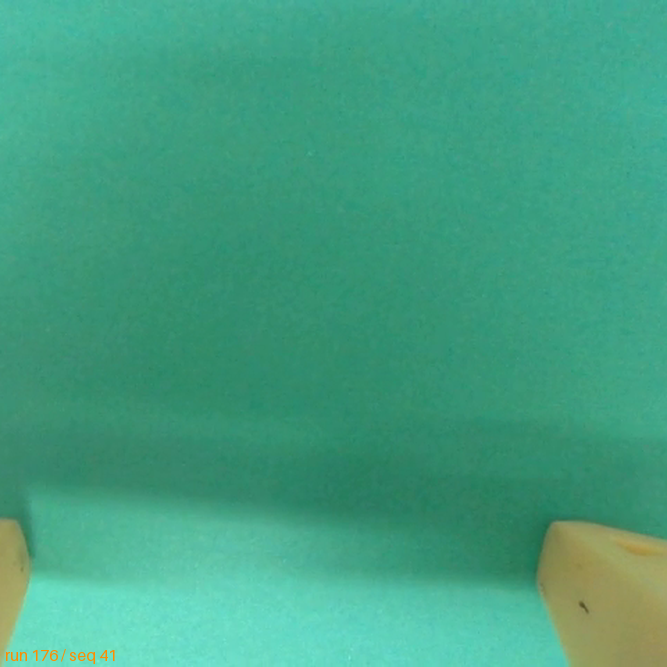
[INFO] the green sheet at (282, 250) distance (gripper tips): 2.0 inches.
